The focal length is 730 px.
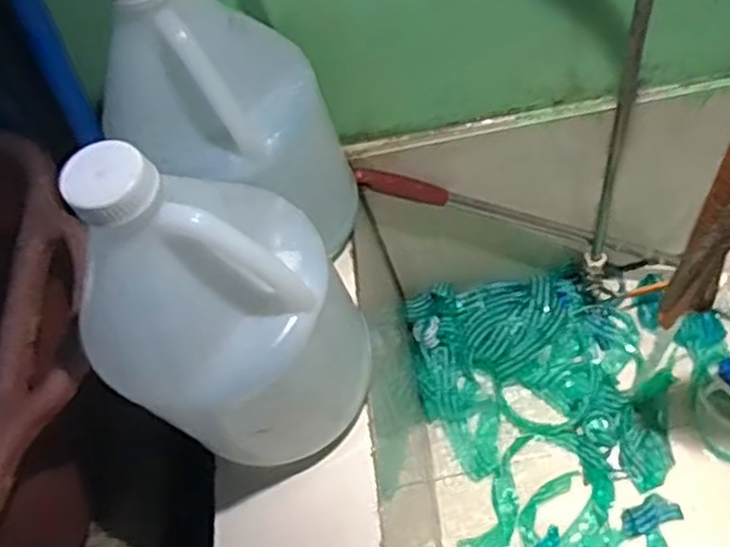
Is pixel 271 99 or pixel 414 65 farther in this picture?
pixel 414 65

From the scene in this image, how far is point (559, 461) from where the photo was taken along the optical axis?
0.90m

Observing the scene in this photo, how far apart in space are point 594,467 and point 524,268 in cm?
27.6

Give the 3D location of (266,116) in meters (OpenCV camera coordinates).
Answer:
(-0.063, -0.108, 0.511)

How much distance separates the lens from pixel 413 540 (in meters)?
0.90

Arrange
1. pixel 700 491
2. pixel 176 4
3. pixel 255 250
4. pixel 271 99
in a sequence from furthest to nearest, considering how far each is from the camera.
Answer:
pixel 700 491, pixel 271 99, pixel 176 4, pixel 255 250

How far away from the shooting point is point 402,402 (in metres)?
0.95

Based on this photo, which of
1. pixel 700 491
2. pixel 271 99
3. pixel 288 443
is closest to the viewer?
pixel 271 99

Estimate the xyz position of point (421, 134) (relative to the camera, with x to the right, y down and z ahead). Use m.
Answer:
(0.058, -0.138, 0.715)

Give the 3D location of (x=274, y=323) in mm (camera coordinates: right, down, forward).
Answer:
(-49, 29, 441)

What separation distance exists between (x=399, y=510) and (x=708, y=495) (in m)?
0.38

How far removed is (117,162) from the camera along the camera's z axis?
37.5 centimetres

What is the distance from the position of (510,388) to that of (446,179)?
11.35 inches

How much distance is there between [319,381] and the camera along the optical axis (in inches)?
22.44

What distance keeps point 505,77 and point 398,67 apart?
0.10 metres

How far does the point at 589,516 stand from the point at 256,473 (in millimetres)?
459

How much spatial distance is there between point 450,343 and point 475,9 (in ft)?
1.49

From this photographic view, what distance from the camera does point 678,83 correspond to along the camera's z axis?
26.92 inches

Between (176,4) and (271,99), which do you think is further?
(271,99)

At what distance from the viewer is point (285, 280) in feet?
1.41

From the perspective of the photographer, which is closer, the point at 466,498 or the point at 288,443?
the point at 288,443

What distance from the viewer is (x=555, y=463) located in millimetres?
903

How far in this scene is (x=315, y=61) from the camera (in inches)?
24.99
